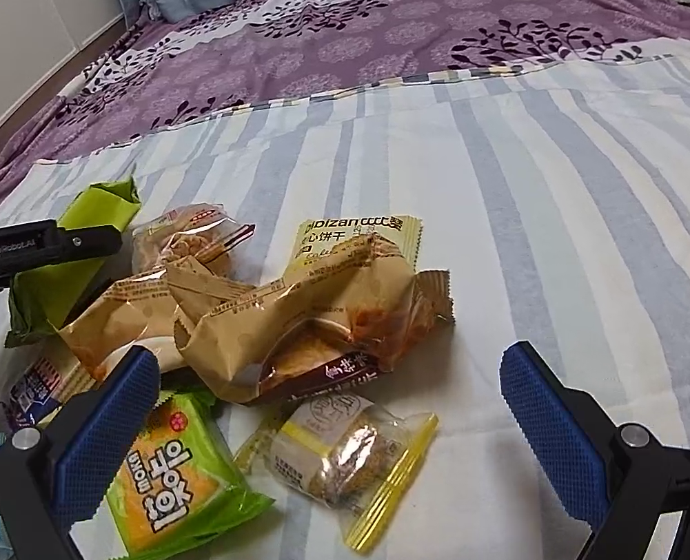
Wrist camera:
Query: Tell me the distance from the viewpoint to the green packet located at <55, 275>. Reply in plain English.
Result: Depth: 20.5 cm.
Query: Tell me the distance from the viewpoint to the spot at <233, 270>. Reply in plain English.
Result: Depth: 25.0 cm.
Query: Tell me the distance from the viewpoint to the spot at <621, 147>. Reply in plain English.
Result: Depth: 24.0 cm.
